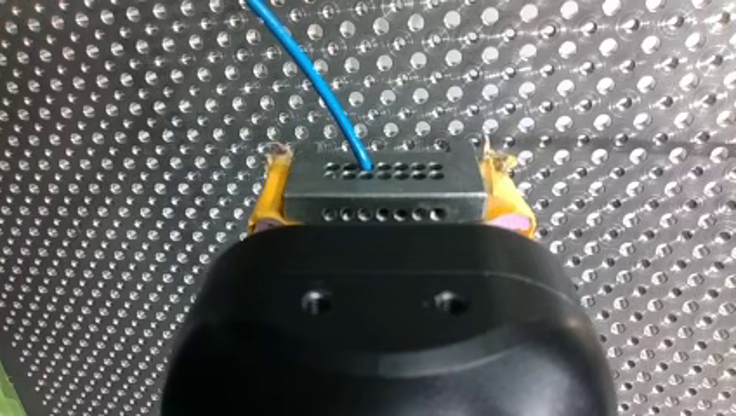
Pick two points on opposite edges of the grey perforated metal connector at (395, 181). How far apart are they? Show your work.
Real size ≈ 4.6 cm
Endpoints: (287, 181), (483, 181)
Apparent size = 483 − 287 = 196 px
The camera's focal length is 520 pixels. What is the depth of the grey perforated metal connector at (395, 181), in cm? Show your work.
Depth = focal length × real size ÷ apparent size = 520 × 4.6 ÷ 196 = 12.2 cm
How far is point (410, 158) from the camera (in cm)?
13.0
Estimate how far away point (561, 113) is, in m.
0.294
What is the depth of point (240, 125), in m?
0.349
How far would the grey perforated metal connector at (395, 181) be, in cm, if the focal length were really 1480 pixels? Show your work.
Depth = focal length × real size ÷ apparent size = 1480 × 4.6 ÷ 196 = 34.7 cm
